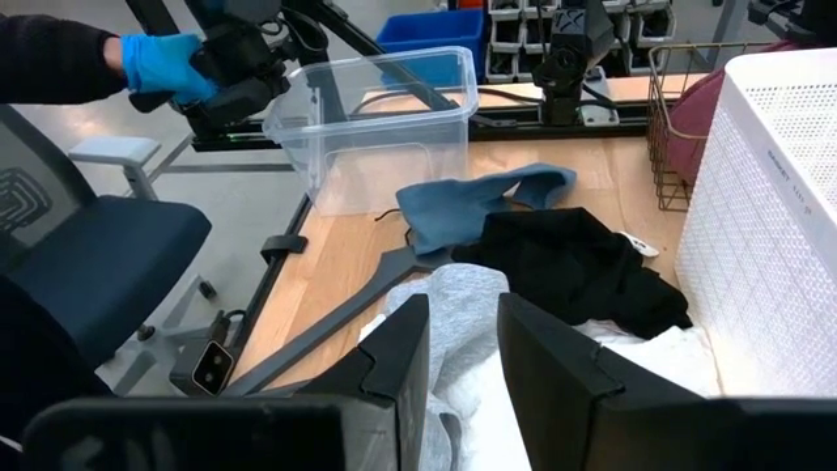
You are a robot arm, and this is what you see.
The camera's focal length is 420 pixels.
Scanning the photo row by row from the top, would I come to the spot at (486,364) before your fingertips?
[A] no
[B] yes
A
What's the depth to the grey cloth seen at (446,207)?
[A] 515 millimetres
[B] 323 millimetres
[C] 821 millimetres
A
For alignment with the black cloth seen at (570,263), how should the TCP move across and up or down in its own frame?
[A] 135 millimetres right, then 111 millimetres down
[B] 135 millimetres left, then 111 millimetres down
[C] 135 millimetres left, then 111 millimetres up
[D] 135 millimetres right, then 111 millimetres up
A
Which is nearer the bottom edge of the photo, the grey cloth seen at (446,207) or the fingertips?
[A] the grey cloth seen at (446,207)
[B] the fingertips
B
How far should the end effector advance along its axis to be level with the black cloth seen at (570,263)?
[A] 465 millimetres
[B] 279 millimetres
B
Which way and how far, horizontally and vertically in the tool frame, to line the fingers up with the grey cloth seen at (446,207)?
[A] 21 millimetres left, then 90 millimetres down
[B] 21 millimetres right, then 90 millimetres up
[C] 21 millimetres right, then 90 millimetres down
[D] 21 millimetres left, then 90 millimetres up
C
